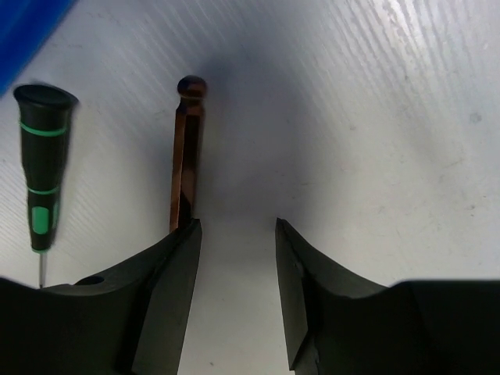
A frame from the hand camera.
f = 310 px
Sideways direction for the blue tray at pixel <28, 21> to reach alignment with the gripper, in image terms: right.
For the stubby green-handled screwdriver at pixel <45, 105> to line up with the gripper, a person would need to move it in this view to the right.
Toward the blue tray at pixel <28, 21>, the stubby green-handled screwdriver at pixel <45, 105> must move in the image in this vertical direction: up.
